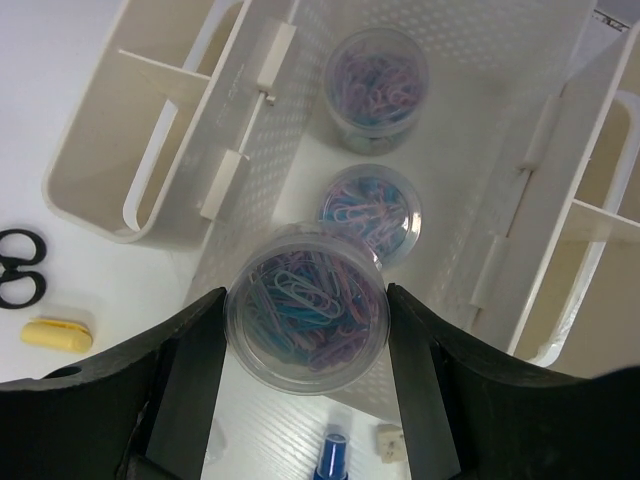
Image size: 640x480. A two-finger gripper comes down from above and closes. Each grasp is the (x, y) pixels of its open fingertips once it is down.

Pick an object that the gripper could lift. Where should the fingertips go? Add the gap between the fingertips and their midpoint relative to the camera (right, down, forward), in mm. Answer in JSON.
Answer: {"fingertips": [[58, 362], [72, 304]], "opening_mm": 43, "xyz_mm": [-184, 65, 280]}

